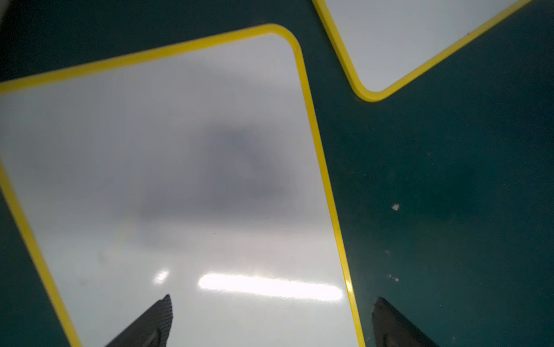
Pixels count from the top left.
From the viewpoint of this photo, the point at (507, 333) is 21 cm away.
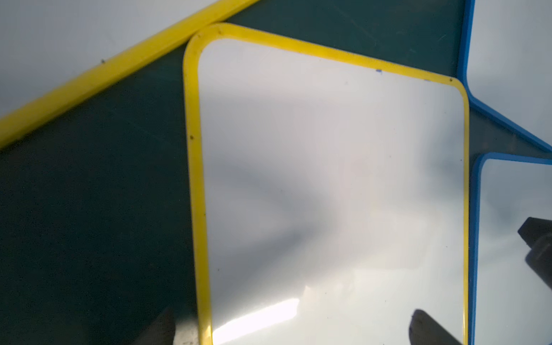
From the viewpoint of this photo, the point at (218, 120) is 11 cm away.
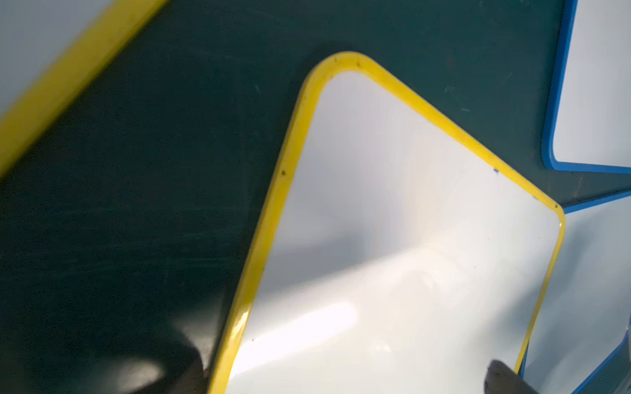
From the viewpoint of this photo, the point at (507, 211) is 16 cm away.
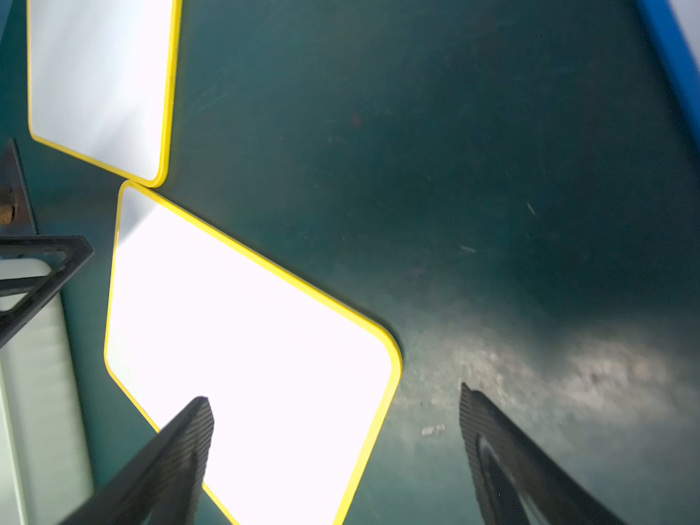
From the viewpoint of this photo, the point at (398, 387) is 17 cm away.
